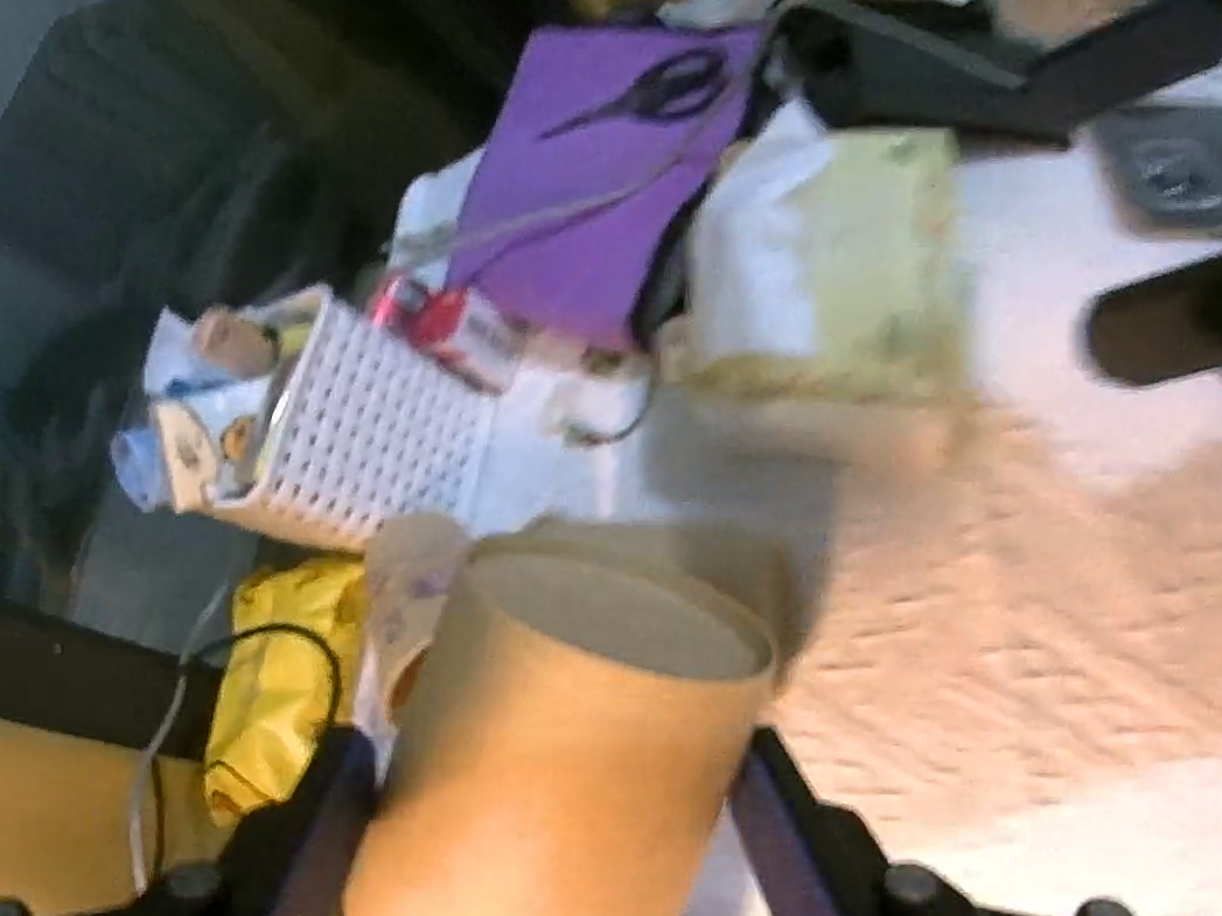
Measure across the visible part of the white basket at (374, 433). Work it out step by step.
Actual size ≈ 10.3 cm
Edges: (318, 548), (422, 356)
Apparent size = √((422 - 318)² + (548 - 356)²) = 218 px
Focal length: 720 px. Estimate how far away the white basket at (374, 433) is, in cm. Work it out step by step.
Distance from the camera = focal length × actual size / apparent size = 720 × 10.3 / 218 = 34.0 cm
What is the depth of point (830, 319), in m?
0.20
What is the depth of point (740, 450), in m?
0.28
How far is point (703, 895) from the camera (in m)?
0.23
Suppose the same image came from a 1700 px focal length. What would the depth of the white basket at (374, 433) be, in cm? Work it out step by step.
Distance from the camera = focal length × actual size / apparent size = 1700 × 10.3 / 218 = 80.3 cm
